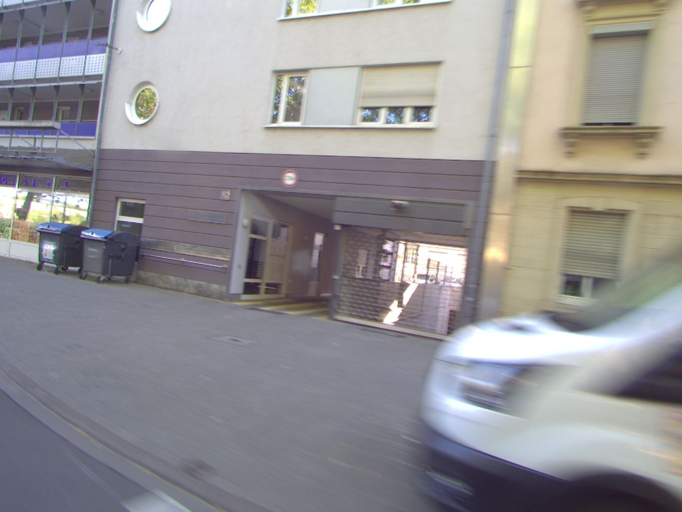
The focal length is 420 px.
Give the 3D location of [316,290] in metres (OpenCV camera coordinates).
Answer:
(-0.96, 1.28, 16.32)

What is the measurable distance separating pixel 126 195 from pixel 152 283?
2.82 metres

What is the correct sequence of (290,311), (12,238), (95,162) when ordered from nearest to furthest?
(290,311) < (95,162) < (12,238)

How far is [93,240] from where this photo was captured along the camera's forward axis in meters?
11.7

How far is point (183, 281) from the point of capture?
39.3ft

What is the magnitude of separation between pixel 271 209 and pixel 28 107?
43.8 feet

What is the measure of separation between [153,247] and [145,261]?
49 cm

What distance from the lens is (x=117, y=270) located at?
468 inches

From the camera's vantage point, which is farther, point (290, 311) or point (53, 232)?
point (53, 232)

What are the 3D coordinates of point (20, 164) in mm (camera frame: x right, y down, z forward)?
(-10329, -2842, 13917)

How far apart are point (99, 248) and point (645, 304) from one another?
41.3 feet

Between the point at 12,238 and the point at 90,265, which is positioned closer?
the point at 90,265

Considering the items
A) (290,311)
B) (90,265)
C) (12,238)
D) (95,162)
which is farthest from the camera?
(12,238)

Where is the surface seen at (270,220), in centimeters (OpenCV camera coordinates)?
(-216, -103, 1296)

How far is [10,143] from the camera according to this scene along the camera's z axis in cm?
1557

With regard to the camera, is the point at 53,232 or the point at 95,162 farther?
the point at 95,162

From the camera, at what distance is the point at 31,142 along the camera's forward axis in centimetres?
1505

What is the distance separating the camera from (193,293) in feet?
38.5

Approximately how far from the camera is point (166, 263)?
12.2 m

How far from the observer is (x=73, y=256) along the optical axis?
12.7 meters

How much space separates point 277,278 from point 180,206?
141 inches

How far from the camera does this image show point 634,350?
5.94ft

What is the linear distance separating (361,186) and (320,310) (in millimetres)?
3960
